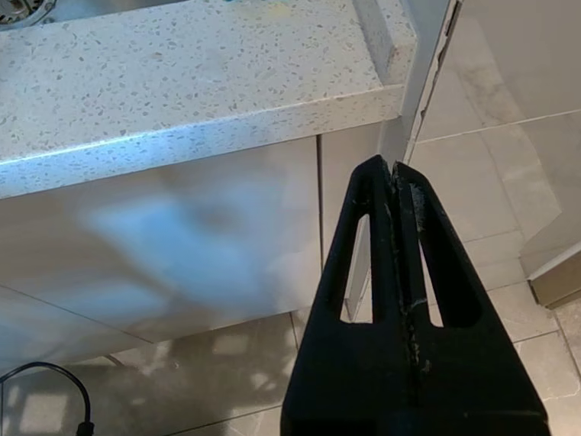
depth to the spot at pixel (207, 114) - 29 centimeters.
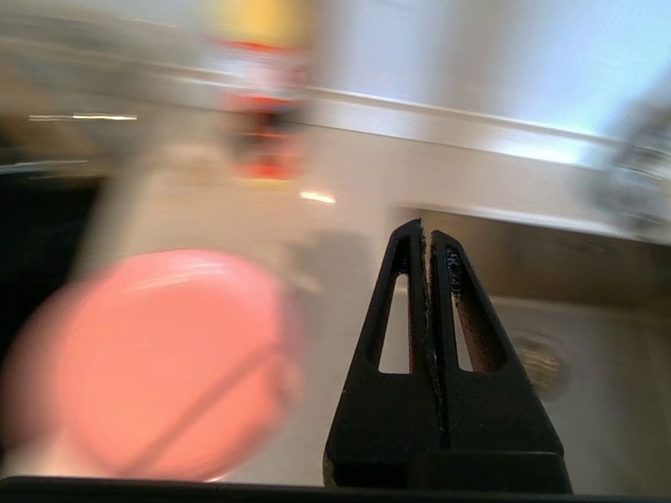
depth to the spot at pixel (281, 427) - 38 centimeters.
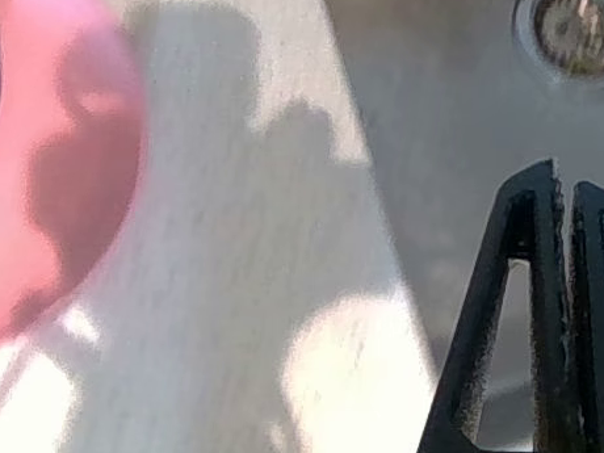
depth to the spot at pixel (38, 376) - 38 centimeters.
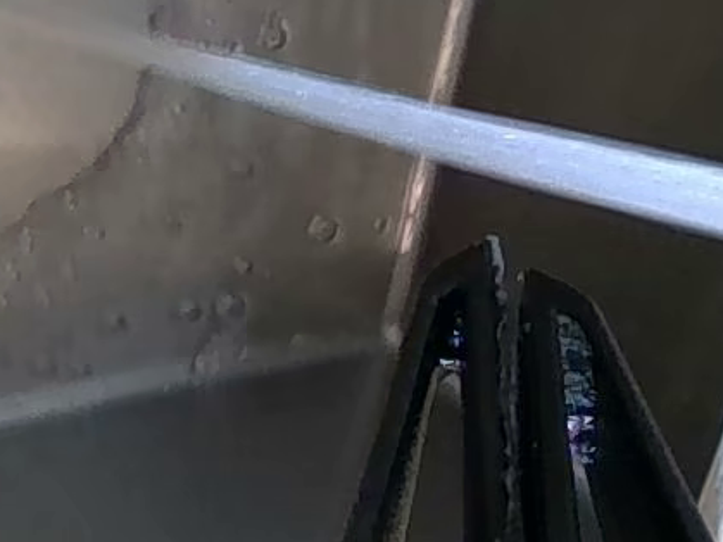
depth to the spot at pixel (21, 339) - 46 centimeters.
